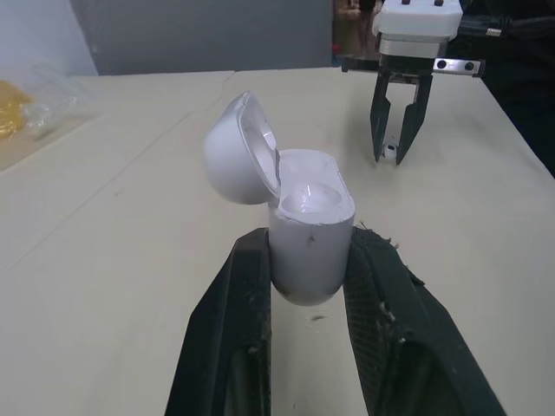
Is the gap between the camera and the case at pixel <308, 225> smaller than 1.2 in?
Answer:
no
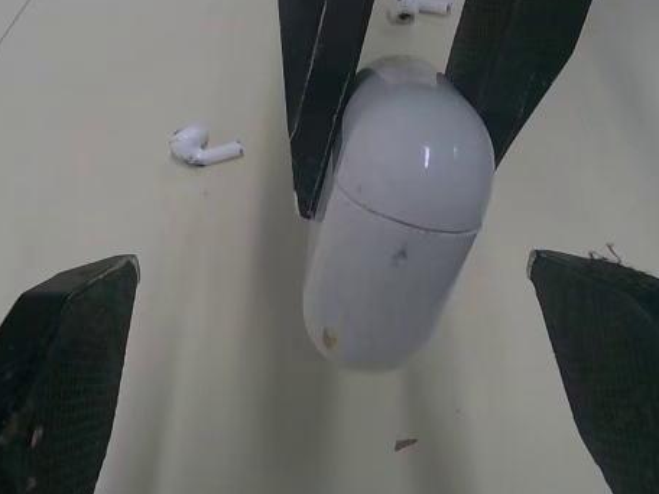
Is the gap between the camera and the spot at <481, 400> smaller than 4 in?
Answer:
no
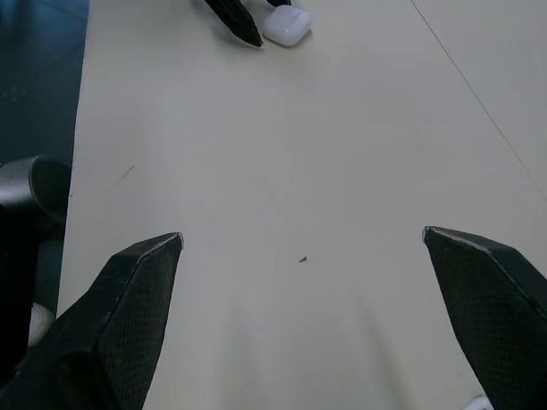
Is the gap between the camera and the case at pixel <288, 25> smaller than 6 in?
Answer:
no
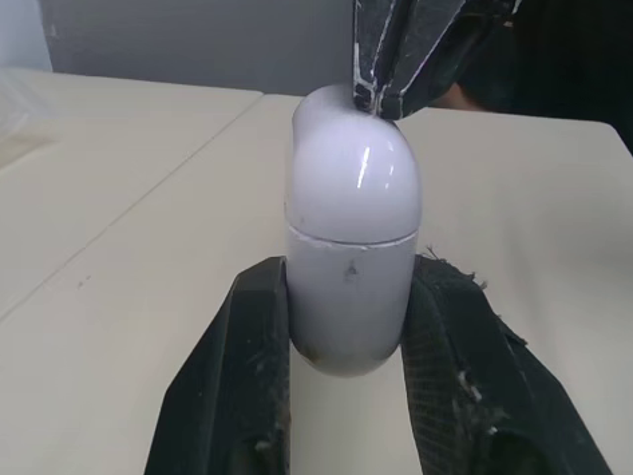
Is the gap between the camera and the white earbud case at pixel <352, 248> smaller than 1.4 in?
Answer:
no
